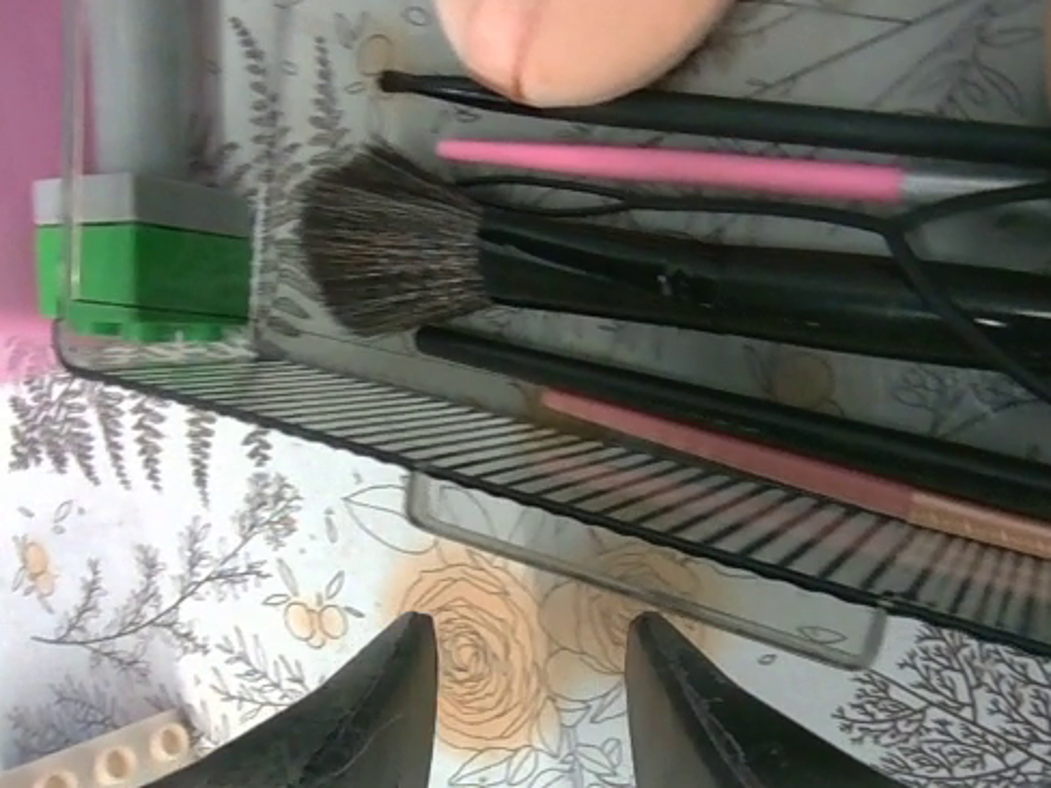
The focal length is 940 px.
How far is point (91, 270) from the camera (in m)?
0.194
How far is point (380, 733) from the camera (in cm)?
9.6
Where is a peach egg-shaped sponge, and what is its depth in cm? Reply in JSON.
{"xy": [561, 46], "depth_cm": 14.8}
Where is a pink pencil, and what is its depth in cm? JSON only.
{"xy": [819, 179], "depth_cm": 14.1}
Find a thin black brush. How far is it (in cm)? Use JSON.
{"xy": [421, 255], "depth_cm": 16.8}
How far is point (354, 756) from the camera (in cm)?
8.8
